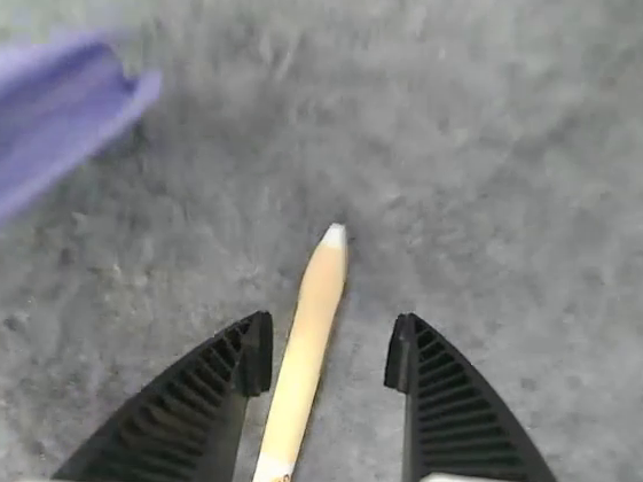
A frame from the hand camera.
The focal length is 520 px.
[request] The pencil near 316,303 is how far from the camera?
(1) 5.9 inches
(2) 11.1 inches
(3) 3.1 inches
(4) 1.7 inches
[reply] 1
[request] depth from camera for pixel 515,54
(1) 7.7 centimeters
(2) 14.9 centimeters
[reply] 2
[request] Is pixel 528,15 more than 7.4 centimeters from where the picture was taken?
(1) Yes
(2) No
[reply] 1
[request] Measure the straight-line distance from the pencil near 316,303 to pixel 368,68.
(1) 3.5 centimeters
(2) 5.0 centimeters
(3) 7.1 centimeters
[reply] 3
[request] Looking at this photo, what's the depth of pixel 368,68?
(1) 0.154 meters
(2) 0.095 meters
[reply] 1
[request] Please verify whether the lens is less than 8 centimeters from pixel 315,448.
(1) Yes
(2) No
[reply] 2
